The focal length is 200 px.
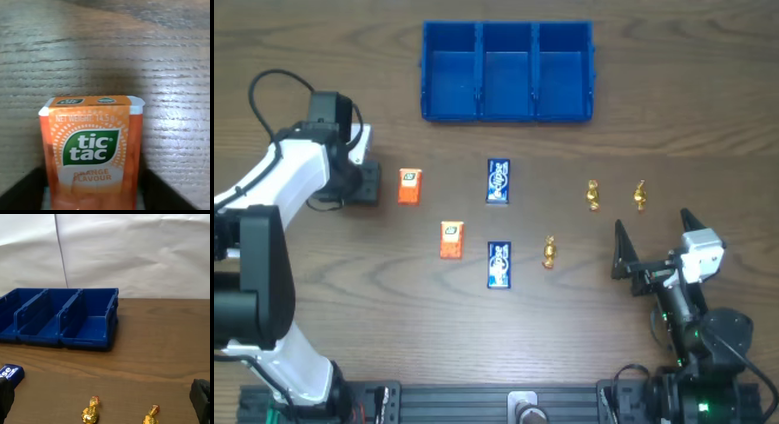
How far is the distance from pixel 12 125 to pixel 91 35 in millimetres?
52

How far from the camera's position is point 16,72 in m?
0.080

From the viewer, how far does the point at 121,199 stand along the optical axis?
0.272 feet

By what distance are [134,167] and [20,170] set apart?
0.179 ft

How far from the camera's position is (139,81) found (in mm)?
85

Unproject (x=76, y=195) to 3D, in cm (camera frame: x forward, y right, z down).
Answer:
(8.2, -1.2, 3.7)

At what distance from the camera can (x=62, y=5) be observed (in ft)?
0.248

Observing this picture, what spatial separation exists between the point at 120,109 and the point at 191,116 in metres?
0.036

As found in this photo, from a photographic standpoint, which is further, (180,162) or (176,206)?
(180,162)

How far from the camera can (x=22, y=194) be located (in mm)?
68

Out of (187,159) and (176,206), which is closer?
(176,206)

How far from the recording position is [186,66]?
0.084 meters

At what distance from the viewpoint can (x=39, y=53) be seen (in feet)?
0.257

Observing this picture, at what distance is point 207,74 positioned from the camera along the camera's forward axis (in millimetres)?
85

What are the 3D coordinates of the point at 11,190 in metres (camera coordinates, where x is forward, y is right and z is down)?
(0.067, -0.033, 0.030)

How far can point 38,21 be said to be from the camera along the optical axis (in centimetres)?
7.5

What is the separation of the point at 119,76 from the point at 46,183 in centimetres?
5.2

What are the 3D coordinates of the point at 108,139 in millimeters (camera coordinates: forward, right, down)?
(77, 1, 13)

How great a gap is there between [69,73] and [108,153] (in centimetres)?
3.6

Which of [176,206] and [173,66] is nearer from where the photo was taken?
[176,206]

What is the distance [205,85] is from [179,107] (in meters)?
0.014
